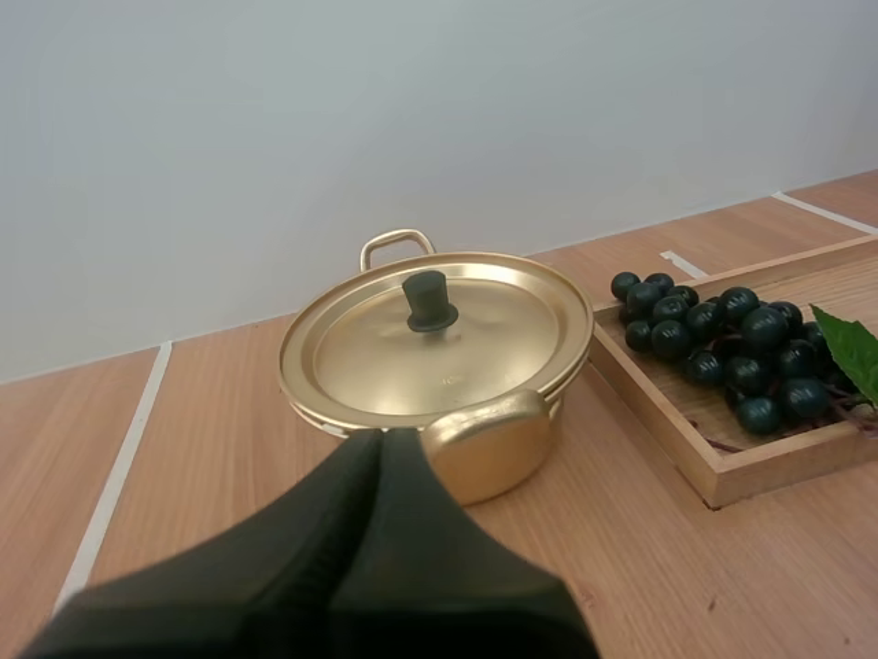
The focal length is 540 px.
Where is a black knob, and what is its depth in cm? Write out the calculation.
Position in the image: (425, 288)
Edge pixels: (421, 272), (436, 330)
Size in pixels = √((436 - 421)² + (330 - 272)²) = 60 px
Real size ≈ 3.1 cm
Depth = focal length · real size / size in pixels = 540 · 3.1 / 60 = 27.9 cm
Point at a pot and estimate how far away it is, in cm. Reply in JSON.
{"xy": [458, 346], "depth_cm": 26.7}
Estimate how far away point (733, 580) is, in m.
0.223
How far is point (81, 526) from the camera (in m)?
0.305
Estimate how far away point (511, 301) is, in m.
0.305
